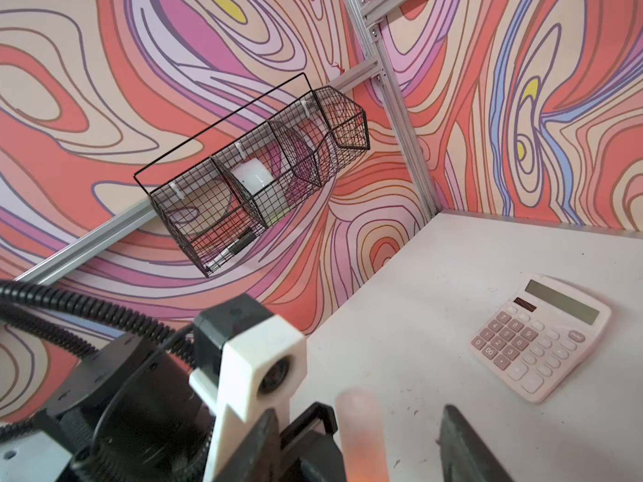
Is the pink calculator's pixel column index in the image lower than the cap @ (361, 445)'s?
no
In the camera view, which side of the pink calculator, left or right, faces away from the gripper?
right
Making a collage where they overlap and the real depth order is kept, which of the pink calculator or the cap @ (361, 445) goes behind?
the pink calculator
